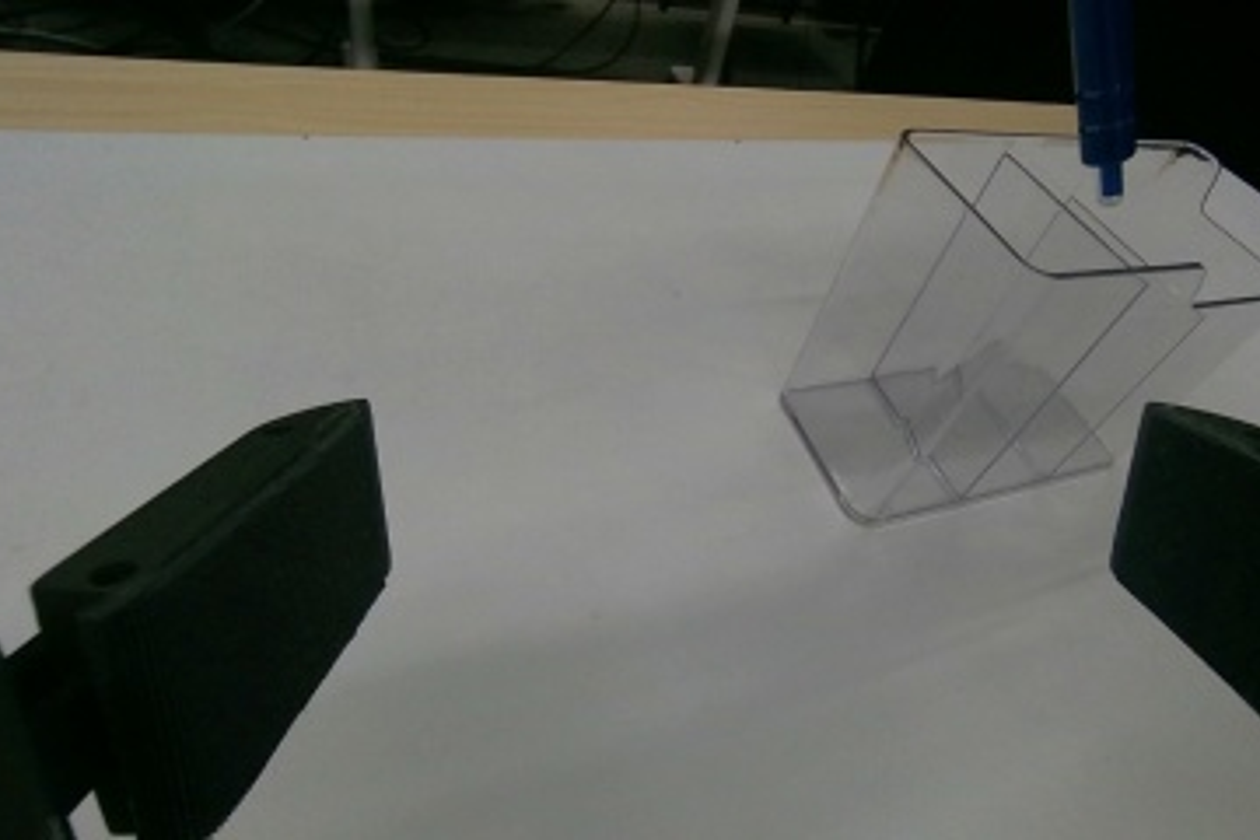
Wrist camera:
**To remove the organizer @ x=1037, y=306 from the shot by discarding one half, left or right, which half goes?**
right

**Would tapping the organizer @ x=1037, y=306 from the left move it closer to the middle of the image?**
no

